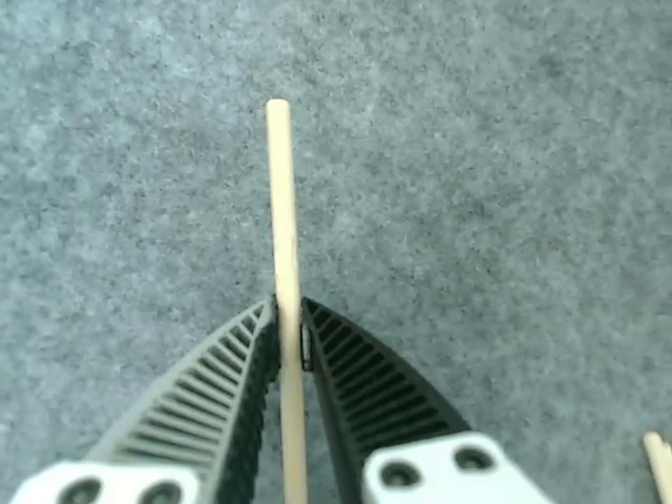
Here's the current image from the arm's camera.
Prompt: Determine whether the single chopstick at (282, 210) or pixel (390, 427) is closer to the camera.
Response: Pixel (390, 427)

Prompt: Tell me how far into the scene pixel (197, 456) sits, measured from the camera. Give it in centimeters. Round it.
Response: 8 cm

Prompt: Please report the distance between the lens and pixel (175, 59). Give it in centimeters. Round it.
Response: 14 cm

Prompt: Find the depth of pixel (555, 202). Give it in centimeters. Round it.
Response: 16 cm

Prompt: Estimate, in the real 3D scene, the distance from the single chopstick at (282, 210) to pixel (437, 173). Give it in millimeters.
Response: 53 mm

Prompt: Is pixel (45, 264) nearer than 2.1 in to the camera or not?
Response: No

